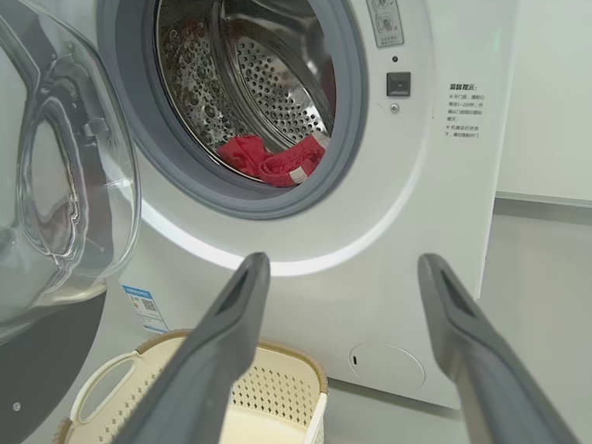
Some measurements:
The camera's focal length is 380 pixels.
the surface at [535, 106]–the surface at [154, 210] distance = 768 mm.
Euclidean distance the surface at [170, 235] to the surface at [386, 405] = 393 mm.
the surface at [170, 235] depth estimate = 533 mm.
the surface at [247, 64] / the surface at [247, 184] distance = 344 mm.
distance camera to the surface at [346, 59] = 337 mm.
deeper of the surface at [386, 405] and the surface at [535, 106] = The surface at [535, 106].
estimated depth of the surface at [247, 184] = 523 mm.
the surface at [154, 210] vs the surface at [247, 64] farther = The surface at [247, 64].
